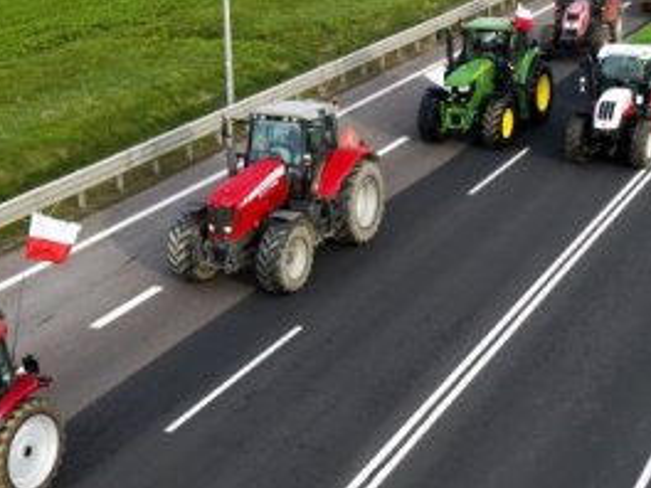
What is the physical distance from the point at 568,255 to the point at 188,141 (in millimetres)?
8982

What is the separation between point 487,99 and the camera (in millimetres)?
25036

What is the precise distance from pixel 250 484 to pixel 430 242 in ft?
24.7

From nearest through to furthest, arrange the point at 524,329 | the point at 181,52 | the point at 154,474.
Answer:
the point at 154,474, the point at 524,329, the point at 181,52

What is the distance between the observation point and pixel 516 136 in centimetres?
2564

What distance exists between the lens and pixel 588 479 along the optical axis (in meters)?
13.7

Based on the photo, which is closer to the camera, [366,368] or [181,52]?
[366,368]

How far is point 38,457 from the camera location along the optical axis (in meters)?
13.7

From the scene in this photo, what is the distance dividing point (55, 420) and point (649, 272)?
9896 mm

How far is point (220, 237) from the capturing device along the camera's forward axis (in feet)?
60.0

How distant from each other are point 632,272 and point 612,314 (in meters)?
1.60

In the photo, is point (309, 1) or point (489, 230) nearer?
point (489, 230)

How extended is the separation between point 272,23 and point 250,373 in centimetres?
2170

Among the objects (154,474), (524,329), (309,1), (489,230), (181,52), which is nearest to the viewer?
(154,474)

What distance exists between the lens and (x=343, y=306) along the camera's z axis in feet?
59.7

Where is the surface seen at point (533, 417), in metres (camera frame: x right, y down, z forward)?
(2.63, 2.18, 15.07)

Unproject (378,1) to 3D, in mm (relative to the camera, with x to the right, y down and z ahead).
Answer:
(1764, -8102, 39089)

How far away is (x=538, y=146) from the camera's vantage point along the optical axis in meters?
25.1

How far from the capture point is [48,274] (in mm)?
19761

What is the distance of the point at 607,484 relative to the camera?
44.6 ft

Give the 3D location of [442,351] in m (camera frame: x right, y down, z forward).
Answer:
(1.65, 1.50, 16.79)

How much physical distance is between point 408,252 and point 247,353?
168 inches

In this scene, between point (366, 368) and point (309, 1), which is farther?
point (309, 1)
